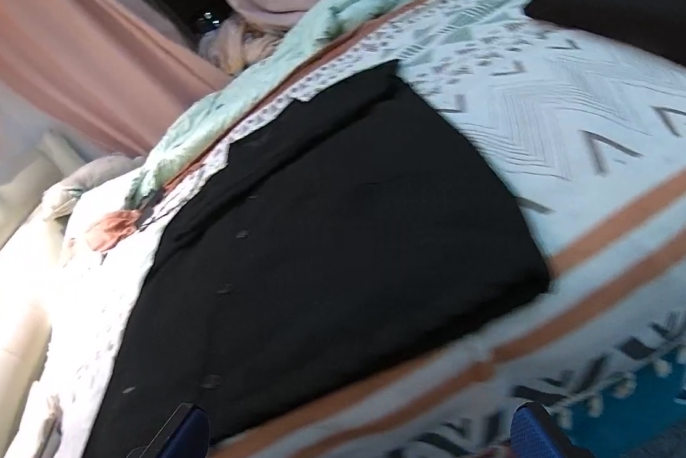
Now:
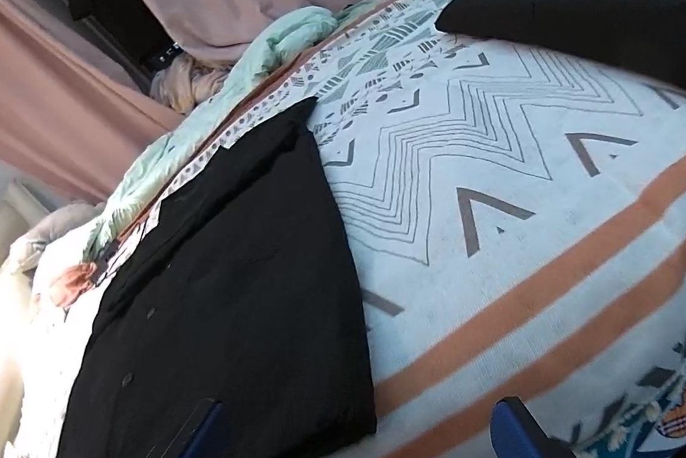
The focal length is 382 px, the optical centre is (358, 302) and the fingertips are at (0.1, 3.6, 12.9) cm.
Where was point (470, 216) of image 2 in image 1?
[598, 150]
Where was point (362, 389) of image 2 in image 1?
[528, 265]
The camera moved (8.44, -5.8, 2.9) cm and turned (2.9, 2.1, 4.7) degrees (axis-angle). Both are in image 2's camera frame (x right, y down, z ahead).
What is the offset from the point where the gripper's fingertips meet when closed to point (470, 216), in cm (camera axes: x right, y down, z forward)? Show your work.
Match in image 1: (598, 150)
Lens distortion: too large to triangulate
Estimated depth ≈ 19.0 cm
Right of the camera ≈ 5.9 cm
Down from the camera ≈ -4.5 cm
From the fingertips = (right, down, depth) - fingertips = (5.9, -4.5, 19.0) - (0.1, 3.6, 12.9) = (5.8, -8.1, 6.1) cm
Is that point where the fingertips would close? no
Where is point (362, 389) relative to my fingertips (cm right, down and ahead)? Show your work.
Match in image 1: (528, 265)
Lens distortion: too large to triangulate
Estimated depth ≈ 15.6 cm
Right of the camera = (x - centre x) * depth / focal length = (362 - 358) * 15.6 / 382 = 0.2 cm
Down from the camera = (y - centre y) * depth / focal length = (389 - 302) * 15.6 / 382 = 3.6 cm
From the fingertips = (right, down, depth) - fingertips = (0.2, 3.6, 15.6) - (0.1, 3.6, 12.9) = (0.1, 0.0, 2.7) cm
Is that point where the fingertips would close? no
